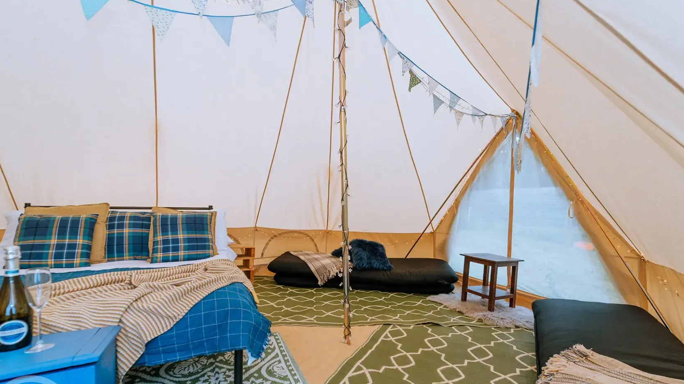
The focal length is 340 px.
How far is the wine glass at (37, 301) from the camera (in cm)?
119.9
